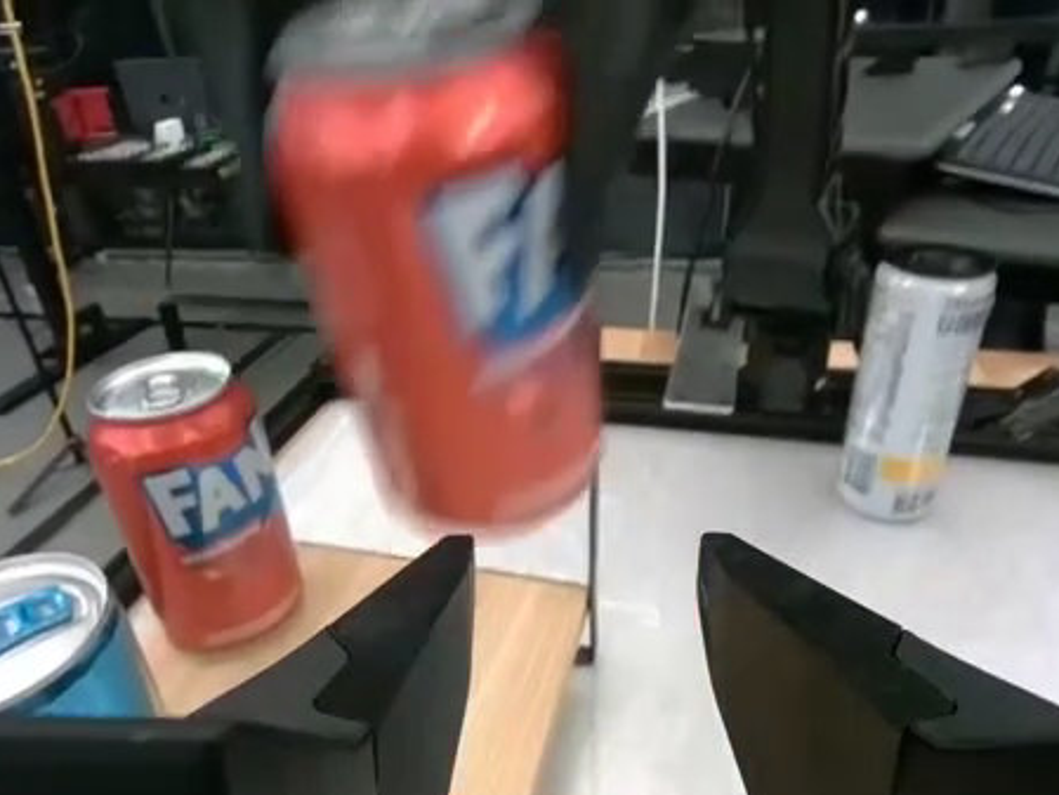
**Question:** If a box is put right beside the held can near (435, 263) on its right-hand side in the picture, is it horizontally closer to the silver can near (911, 378) than the held can near (435, 263) is?
**Answer:** yes

**Question:** If the gripper traveled in a straight line from the camera to each object, which trip would be shorter, the held can near (435, 263) or the silver can near (911, 378)?
**Answer:** the held can

**Question:** Starting at the held can near (435, 263) and applying the offset to the silver can near (911, 378) twice, on which side of the silver can near (911, 378) do you land, right or left?
**Answer:** right

**Question:** Would the held can near (435, 263) lead if the held can near (435, 263) and the silver can near (911, 378) got reeled in toward the camera together?
**Answer:** yes

